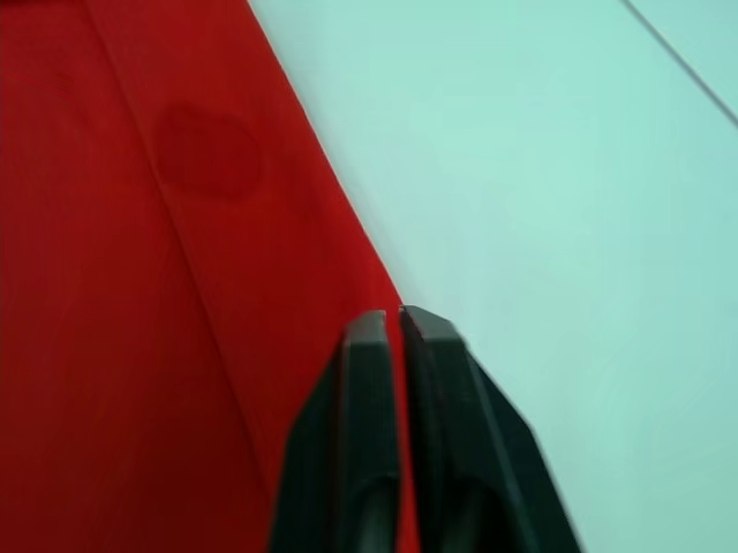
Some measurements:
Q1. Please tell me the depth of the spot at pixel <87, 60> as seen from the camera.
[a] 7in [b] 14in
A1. a

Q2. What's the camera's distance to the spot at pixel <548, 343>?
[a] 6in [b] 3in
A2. a

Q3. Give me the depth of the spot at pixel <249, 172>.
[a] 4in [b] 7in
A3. b

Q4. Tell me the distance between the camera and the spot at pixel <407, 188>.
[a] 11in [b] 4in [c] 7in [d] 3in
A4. c

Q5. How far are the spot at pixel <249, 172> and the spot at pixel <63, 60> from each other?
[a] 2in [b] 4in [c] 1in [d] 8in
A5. b

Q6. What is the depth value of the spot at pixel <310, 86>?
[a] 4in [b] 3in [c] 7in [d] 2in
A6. c

